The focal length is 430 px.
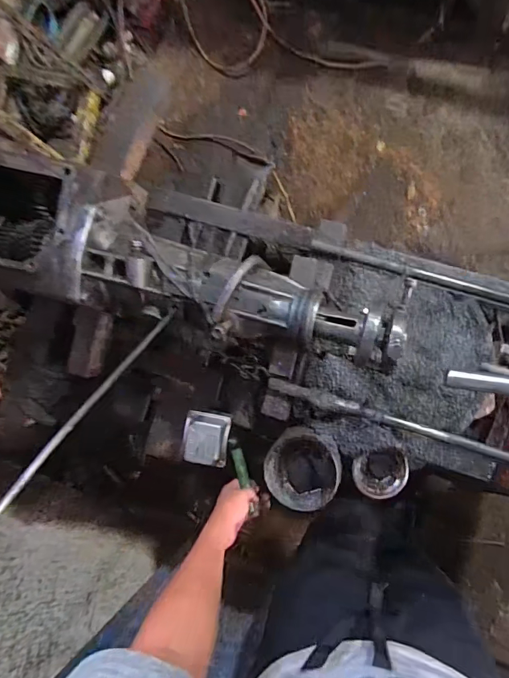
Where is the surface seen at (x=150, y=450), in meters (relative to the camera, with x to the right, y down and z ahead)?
(-0.273, 0.320, 1.188)

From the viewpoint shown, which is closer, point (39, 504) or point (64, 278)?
point (64, 278)

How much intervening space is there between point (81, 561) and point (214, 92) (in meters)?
1.408

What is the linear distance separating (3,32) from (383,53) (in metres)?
1.117

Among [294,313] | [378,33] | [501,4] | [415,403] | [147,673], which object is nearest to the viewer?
[147,673]

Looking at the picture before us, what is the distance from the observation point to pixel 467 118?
1246 mm

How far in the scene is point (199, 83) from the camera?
1446 mm

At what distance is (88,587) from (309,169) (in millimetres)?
1282

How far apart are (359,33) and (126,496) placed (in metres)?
1.591

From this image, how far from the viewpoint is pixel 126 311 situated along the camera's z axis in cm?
64.4

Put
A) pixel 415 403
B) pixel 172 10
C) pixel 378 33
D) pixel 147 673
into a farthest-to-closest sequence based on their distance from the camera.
1. pixel 172 10
2. pixel 378 33
3. pixel 415 403
4. pixel 147 673

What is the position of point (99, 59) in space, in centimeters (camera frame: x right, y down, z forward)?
(-45.2, -83.8, 148.5)

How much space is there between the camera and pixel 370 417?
0.569m

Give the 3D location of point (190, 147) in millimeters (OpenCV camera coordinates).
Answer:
(-176, -568, 1411)

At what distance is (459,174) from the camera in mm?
1224

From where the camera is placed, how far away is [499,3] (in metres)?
1.140

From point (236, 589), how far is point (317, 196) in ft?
3.767

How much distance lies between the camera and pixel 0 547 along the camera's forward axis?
1085mm

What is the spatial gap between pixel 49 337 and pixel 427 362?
81.5 centimetres

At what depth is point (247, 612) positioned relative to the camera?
1.046m

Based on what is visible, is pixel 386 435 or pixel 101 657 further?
pixel 386 435

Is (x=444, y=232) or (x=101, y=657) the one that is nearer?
(x=101, y=657)

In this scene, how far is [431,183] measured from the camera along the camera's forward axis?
1243mm
